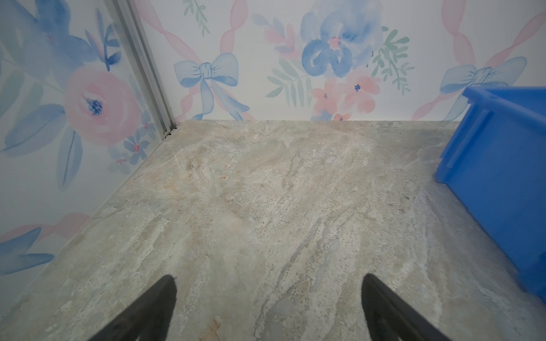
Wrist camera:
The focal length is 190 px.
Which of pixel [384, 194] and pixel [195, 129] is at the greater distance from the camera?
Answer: pixel [195, 129]
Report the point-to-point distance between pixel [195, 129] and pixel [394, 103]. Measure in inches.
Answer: 17 inches
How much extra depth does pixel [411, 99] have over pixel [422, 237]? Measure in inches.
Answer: 8 inches
